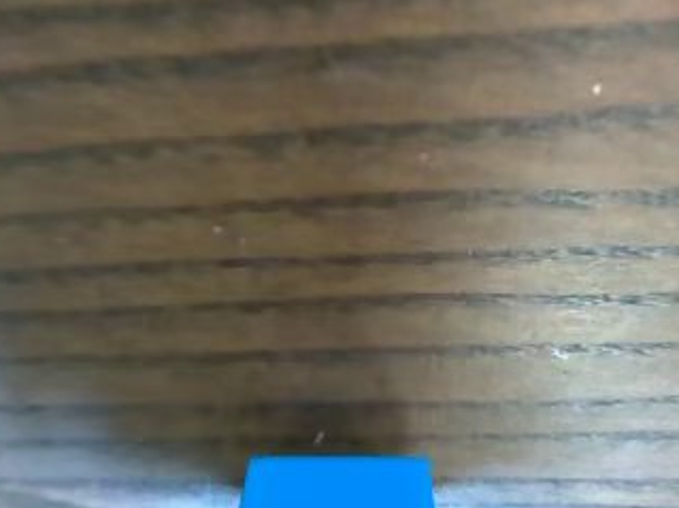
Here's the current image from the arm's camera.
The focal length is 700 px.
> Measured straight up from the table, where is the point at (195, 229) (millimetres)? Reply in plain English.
Its height is 0 mm.
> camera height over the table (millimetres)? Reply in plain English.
It's 92 mm up.
